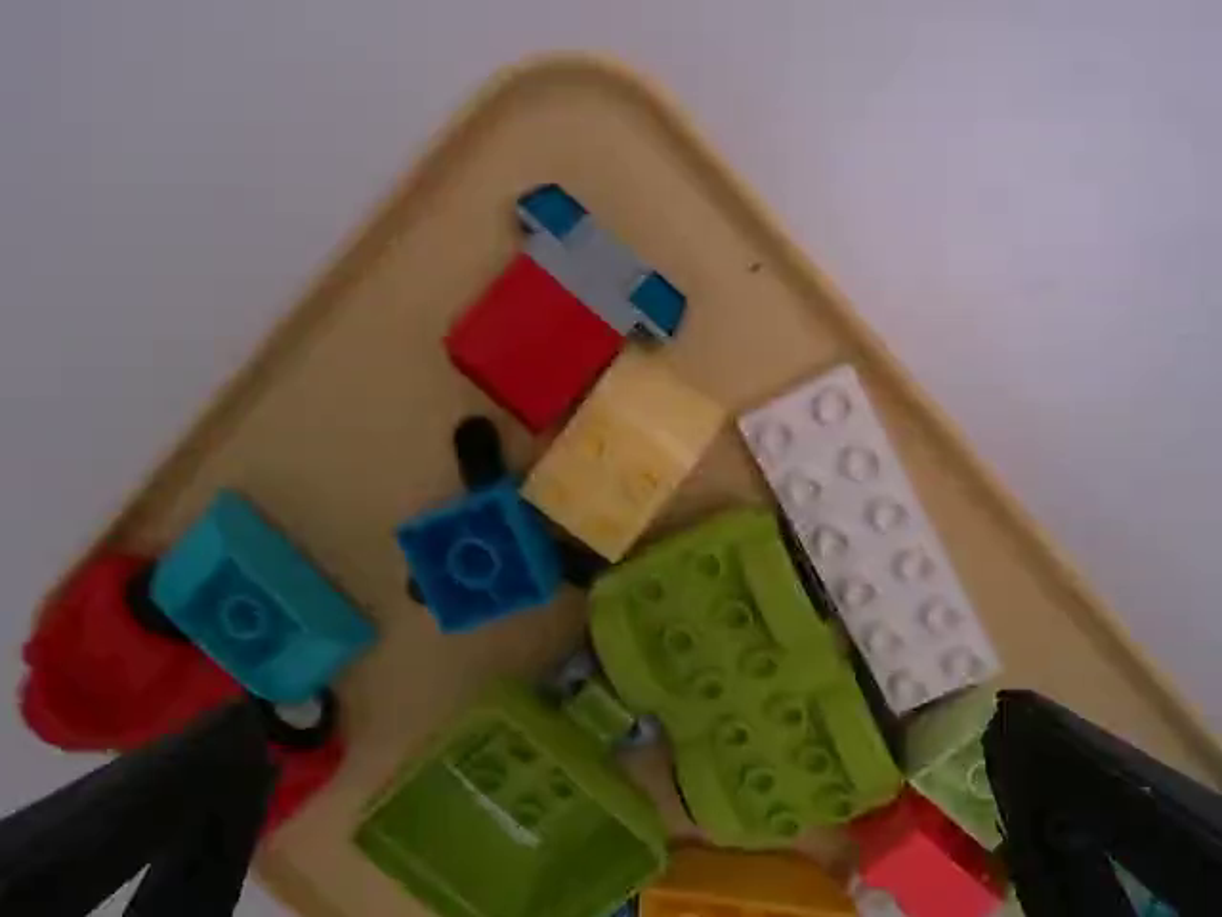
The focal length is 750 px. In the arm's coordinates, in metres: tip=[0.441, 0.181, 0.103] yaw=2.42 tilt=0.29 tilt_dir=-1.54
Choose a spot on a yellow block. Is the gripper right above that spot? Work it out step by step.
Yellow block: pixel (642, 428)
Going straight down, the gripper lands at: (714, 486)
Gap right in the image ≈ -0.016 m
Gap up in the image ≈ 0.020 m
Image right, in the arm's axes = (cos(yaw), sin(yaw)) = (cos(2.42), sin(2.42)) = (-0.751, 0.661)
Image up, in the arm's axes = (-sin(yaw), cos(yaw)) = (-0.661, -0.751)
Move = gap right · image right + gap up · image up = -0.016 · (-0.751, 0.661) + 0.020 · (-0.661, -0.751) = (-0.001, -0.026) m
Goal = tip + move = (0.441, 0.181) + (-0.001, -0.026) = (0.440, 0.155) m
Distance to move = √((-0.001)² + (-0.026)²) = 0.026 m
Lined up (within 0.02 m)? 0.026 ≥ 0.02, so no
